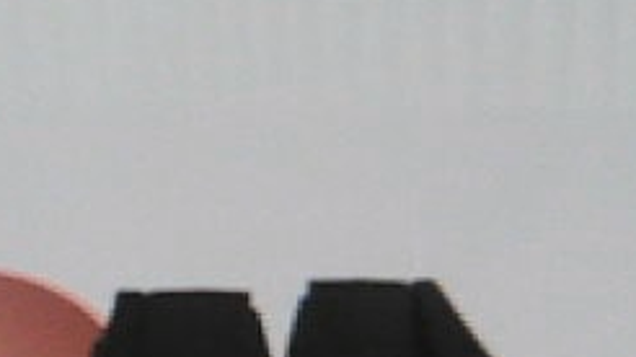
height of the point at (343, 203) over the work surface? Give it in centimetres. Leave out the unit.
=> 0.0
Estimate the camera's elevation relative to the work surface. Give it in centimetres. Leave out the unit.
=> 26.6
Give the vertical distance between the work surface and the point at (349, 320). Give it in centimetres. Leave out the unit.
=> 19.8
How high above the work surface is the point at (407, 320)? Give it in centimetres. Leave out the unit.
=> 19.9
